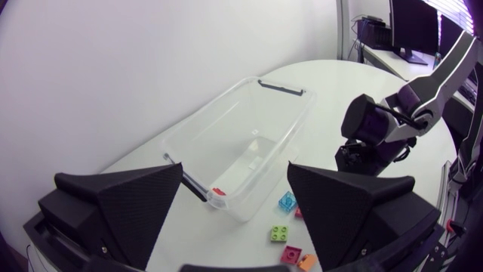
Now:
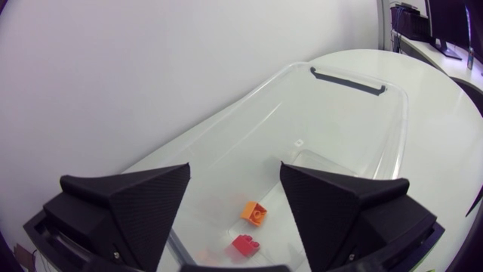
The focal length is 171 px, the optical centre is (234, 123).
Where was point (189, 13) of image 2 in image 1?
[177, 35]
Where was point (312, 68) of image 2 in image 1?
[259, 80]
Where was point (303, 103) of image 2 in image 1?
[255, 104]
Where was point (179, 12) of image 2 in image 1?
[170, 34]
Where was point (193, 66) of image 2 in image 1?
[178, 76]
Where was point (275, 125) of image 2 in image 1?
[235, 117]
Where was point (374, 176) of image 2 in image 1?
[311, 153]
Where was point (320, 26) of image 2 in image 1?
[283, 42]
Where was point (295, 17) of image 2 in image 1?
[260, 35]
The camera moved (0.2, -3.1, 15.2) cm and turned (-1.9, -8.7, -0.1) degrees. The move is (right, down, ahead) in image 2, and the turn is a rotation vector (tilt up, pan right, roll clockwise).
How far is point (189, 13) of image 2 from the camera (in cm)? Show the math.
Match in image 1: (177, 35)
Lens distortion: too large to triangulate
Estimated depth ≈ 36.7 cm
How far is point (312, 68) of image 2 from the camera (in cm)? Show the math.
Match in image 1: (259, 80)
Lens distortion: too large to triangulate
Estimated depth ≈ 23.5 cm
